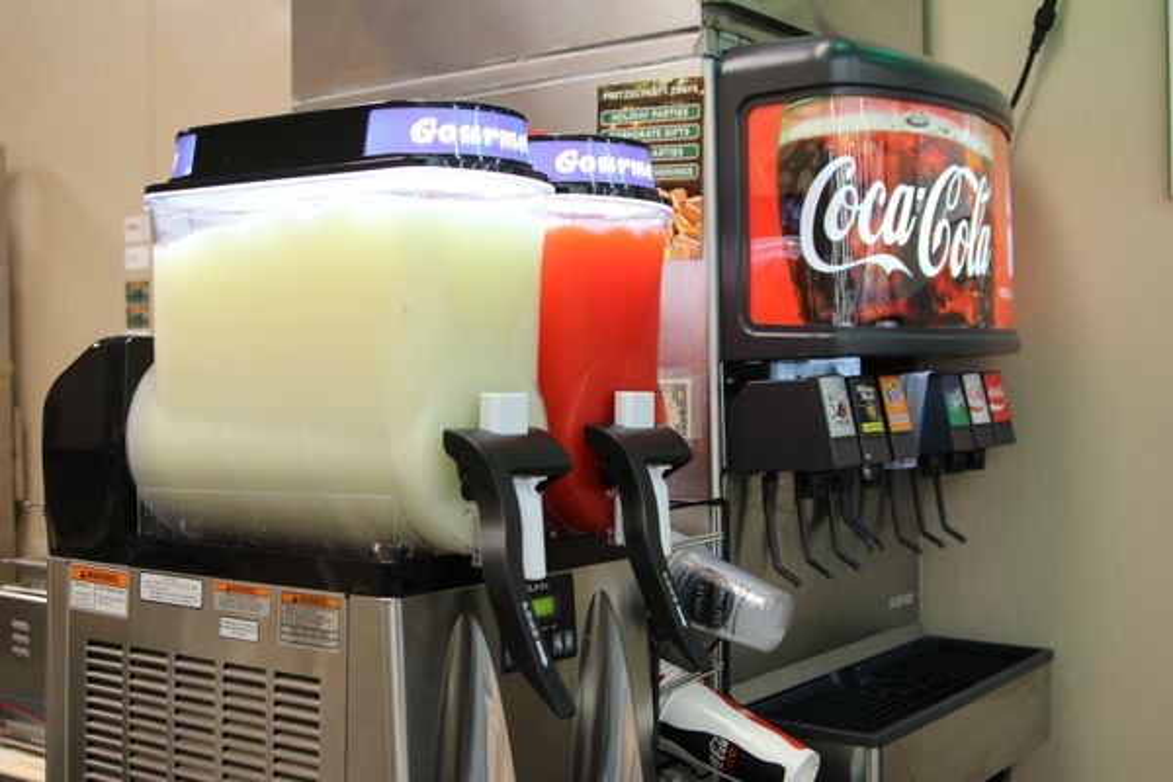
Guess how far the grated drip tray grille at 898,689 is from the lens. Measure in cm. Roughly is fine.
259 cm
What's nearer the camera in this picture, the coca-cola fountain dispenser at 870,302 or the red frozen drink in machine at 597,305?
The red frozen drink in machine
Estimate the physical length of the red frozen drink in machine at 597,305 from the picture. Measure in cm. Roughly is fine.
37 cm
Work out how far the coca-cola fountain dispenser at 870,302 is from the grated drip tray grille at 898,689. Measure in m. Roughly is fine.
0.54 m
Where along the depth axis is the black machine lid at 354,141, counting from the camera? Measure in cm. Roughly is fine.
175 cm
